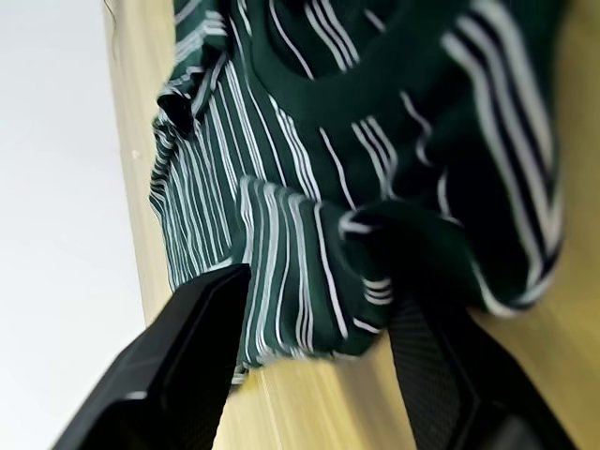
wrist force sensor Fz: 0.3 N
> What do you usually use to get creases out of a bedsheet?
An iron
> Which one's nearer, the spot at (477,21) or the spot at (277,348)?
spot at (477,21)
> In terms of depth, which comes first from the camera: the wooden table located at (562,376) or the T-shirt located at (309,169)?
wooden table
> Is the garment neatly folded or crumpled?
It's crumpled, with bunched and folded-over parts.
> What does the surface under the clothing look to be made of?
Light wood or wood laminate
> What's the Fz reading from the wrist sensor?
The wrist sensor reads an Fz of 0.3 N.
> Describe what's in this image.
A dark green shirt with white stripes lies rumpled on a light wood-look surface, with two black gripper fingers reaching in at the bottom.
